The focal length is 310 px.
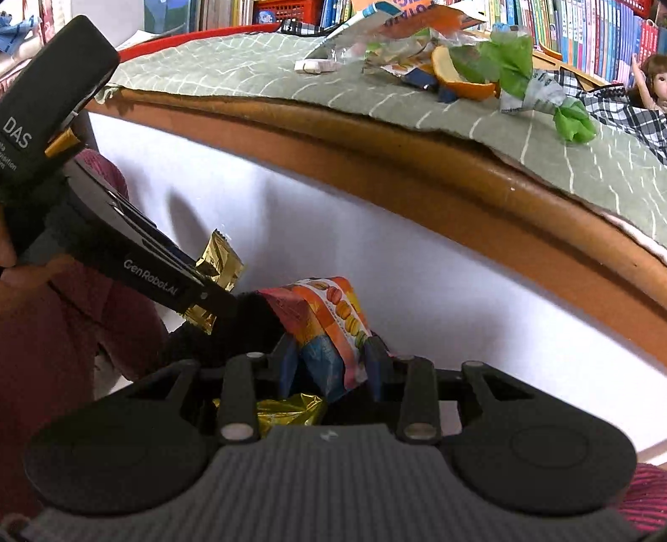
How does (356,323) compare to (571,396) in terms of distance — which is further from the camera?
(571,396)

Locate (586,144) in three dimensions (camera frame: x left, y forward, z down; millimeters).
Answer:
(-219, 189, -108)

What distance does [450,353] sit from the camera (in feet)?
1.003

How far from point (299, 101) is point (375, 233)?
0.132 metres

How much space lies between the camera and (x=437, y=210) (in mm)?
194

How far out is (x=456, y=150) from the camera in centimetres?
15.3

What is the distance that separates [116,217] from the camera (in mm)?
122

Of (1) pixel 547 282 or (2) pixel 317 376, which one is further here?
(1) pixel 547 282

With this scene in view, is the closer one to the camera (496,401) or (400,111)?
(496,401)

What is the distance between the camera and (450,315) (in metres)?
0.278

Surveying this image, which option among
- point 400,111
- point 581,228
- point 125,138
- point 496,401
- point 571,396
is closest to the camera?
point 496,401

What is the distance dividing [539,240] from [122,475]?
20.6 cm

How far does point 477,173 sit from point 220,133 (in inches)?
9.73

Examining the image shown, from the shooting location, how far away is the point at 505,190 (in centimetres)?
14.4

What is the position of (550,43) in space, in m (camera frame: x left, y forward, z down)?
(-0.495, 0.438, -0.514)

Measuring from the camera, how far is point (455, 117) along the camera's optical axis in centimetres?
16.0

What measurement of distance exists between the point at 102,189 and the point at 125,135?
48.0cm

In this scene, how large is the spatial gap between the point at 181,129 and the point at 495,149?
1.132 ft

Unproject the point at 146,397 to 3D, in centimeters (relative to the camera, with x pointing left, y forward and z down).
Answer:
(5.1, 7.0, 3.5)

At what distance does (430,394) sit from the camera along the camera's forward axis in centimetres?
7.2

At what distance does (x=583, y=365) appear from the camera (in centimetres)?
21.0

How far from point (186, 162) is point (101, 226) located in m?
0.346

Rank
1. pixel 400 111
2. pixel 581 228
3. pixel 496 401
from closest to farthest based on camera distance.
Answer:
1. pixel 496 401
2. pixel 581 228
3. pixel 400 111
